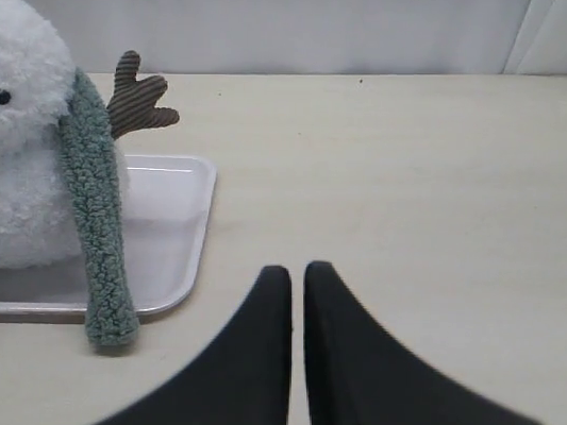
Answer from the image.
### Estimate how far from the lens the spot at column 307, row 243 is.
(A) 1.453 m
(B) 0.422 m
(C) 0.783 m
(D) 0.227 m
B

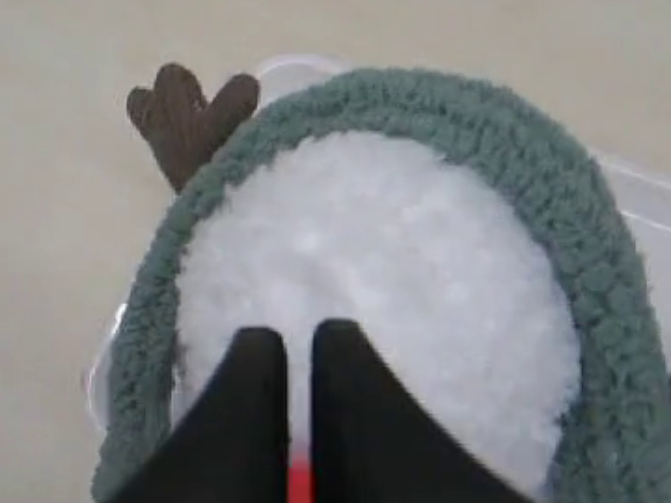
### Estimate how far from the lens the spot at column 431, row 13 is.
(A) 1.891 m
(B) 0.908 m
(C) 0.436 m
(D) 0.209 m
C

